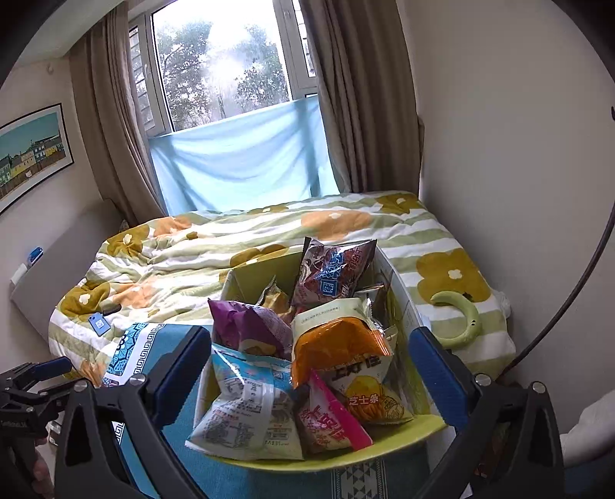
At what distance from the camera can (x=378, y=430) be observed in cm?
20.2

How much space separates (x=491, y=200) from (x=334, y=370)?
83.6cm

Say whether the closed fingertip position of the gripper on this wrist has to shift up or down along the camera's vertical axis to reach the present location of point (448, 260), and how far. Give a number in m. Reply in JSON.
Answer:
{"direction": "up", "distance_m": 0.042}

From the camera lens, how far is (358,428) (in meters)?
0.169

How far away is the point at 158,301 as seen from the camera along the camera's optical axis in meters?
0.813

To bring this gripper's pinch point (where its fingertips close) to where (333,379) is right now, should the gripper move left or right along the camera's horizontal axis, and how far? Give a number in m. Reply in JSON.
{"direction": "right", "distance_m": 0.026}

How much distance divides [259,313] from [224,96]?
1.477 m

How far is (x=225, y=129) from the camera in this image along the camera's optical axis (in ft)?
4.062

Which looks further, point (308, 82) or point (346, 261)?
point (308, 82)

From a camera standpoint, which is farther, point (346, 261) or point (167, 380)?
point (346, 261)

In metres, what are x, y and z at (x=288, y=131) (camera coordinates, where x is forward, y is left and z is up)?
(1.268, 0.119, 0.792)

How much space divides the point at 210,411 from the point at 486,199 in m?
0.985

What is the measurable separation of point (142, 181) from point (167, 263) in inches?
26.65

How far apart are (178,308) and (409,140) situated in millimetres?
1420

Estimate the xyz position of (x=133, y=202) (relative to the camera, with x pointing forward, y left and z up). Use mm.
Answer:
(1246, 1186, 408)

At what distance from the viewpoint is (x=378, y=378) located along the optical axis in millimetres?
217

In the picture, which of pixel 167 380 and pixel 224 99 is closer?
pixel 167 380

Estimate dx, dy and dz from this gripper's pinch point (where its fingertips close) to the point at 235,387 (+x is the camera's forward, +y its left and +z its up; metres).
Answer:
(0.049, 0.064, -0.073)

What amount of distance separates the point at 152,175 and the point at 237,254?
3.250ft

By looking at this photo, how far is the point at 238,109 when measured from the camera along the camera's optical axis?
47.12 inches

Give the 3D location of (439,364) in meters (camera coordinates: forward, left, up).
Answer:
(0.080, -0.055, -0.042)

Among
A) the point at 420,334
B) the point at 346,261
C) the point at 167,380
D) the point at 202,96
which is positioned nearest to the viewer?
the point at 167,380

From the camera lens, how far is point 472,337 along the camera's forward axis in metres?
0.463

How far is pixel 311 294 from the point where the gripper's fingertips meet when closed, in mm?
175

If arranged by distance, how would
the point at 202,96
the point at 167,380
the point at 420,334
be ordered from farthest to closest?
the point at 202,96, the point at 420,334, the point at 167,380

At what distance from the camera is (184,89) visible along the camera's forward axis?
104.7cm

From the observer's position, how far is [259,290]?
0.394 m
